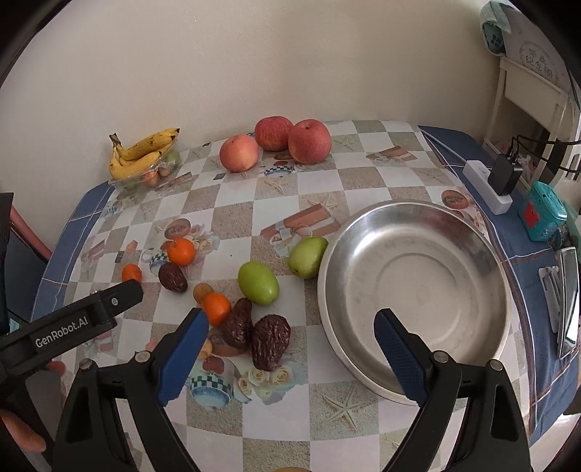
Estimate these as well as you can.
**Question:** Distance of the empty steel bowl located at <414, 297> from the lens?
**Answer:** I'd estimate 8 in.

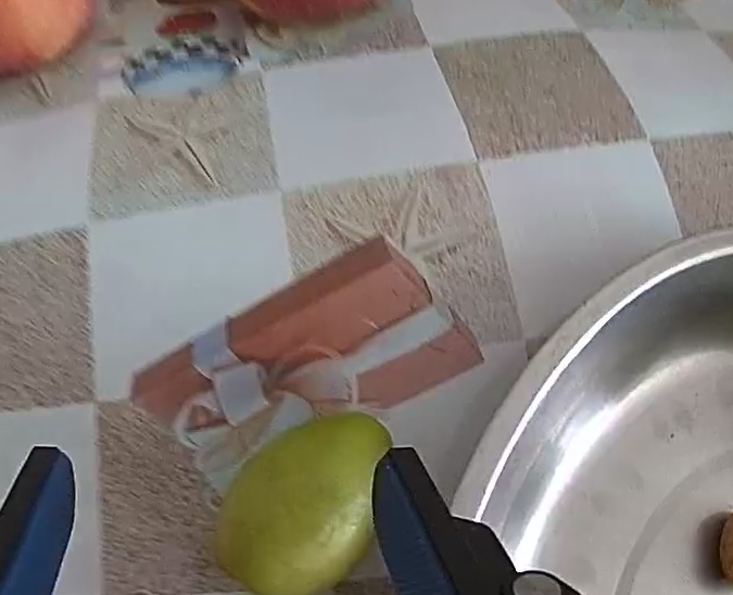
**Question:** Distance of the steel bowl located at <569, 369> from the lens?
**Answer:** I'd estimate 6 in.

